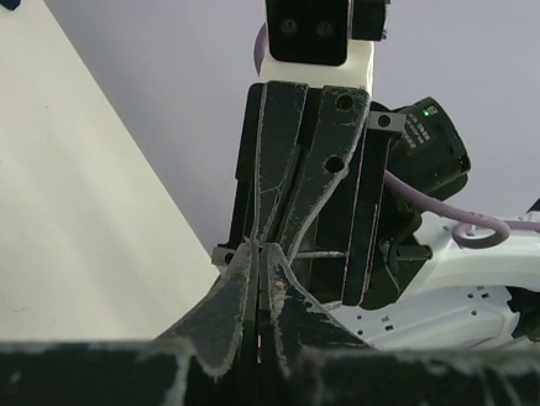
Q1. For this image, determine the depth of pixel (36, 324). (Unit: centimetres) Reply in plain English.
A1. The camera is separated from pixel (36, 324) by 38 cm.

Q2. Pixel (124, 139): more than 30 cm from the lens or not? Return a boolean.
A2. true

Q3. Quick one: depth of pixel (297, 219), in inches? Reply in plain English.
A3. In camera coordinates, pixel (297, 219) has a depth of 7 in.

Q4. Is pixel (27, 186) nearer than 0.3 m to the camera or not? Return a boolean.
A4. false

